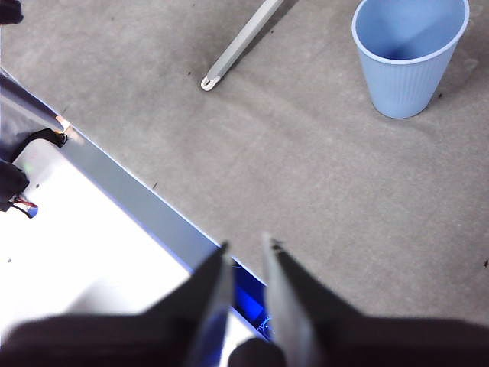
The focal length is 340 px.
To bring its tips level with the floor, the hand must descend 21.5 centimeters.
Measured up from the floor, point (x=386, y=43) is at 4.2 centimeters.
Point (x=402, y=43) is 3.7 centimeters above the floor.
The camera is 34.3 centimeters above the floor.
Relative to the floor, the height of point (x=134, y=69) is 0.0 centimeters.
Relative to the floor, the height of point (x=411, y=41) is 4.1 centimeters.
